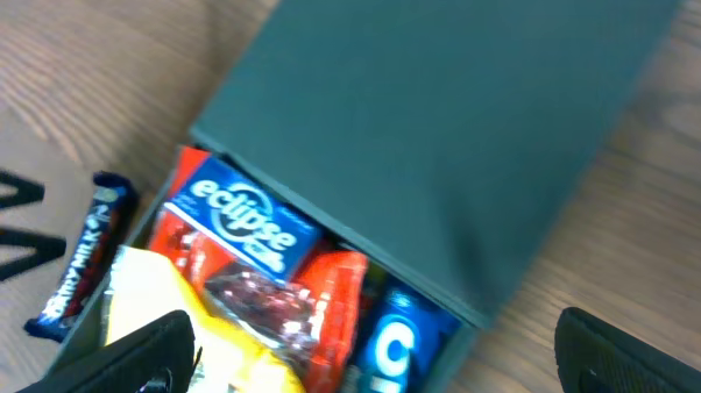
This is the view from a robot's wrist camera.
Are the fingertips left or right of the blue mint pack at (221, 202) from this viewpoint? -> Right.
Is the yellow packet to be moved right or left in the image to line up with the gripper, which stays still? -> Right.
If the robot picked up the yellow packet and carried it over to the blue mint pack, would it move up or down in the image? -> Up.
